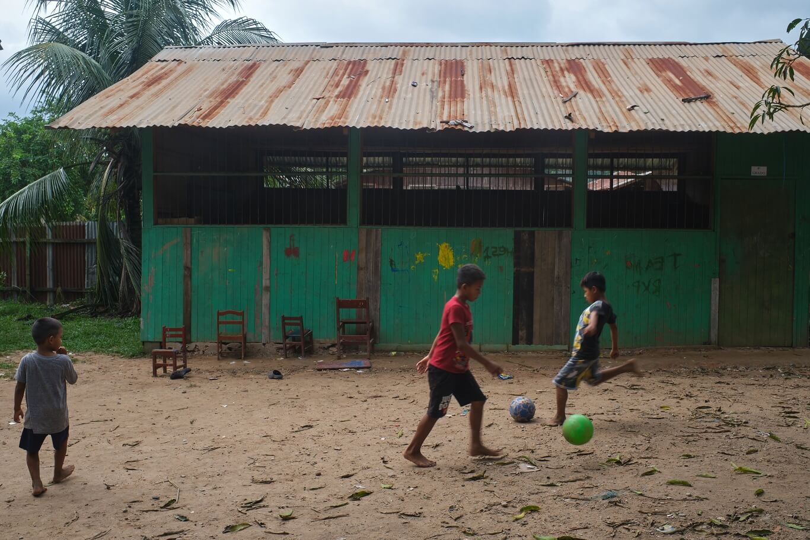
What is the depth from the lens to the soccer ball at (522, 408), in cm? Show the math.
Edges: (508, 409), (535, 409)
Physical span across the view ~ 22.9 cm
Span in the image = 535 - 508 = 27 px
Focal length ~ 660 px
Distance from the camera = focal length * physical span / span in the image = 660 * 22.9 / 27 = 559.8 cm
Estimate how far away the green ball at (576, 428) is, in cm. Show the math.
Edges: (562, 429), (593, 429)
Physical span across the view ~ 22.2 cm
Span in the image = 593 - 562 = 31 px
Distance from the camera = focal length * physical span / span in the image = 660 * 22.2 / 31 = 472.6 cm
